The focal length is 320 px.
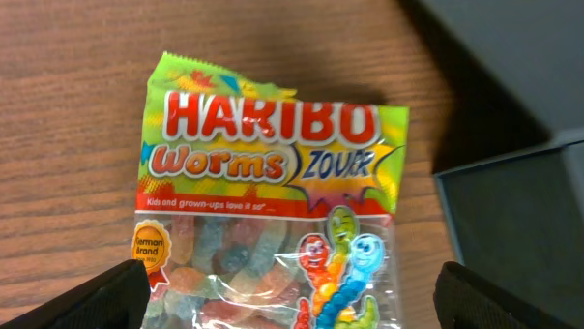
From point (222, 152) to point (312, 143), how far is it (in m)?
0.044

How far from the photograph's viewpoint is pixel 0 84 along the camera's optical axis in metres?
0.167

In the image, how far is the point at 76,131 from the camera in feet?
0.551

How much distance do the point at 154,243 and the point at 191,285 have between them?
0.086 ft

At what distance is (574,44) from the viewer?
0.471ft

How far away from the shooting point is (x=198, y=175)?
0.150 meters

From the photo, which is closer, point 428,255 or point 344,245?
point 344,245

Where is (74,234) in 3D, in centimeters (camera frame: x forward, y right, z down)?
(16.0, -11.2, 3.6)

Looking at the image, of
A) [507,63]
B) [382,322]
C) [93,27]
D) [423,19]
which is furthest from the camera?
[423,19]

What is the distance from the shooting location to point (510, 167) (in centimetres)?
13.4

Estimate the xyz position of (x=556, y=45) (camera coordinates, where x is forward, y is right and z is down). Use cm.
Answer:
(14.2, 12.0, -5.4)

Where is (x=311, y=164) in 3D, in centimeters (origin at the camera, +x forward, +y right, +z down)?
(15.4, 1.0, 0.0)

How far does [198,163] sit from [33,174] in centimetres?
9.1

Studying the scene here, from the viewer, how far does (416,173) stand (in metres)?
0.189

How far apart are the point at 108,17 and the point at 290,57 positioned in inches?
4.23

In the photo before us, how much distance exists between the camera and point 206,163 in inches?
5.96

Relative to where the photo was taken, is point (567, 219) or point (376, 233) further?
point (376, 233)

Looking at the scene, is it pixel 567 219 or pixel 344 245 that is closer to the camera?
pixel 567 219

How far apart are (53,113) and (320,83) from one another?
15.0 centimetres

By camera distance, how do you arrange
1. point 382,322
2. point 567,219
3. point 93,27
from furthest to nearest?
point 93,27 → point 382,322 → point 567,219

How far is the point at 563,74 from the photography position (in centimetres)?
13.1

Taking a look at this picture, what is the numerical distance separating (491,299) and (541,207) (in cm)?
7.4

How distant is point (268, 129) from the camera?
0.501 ft
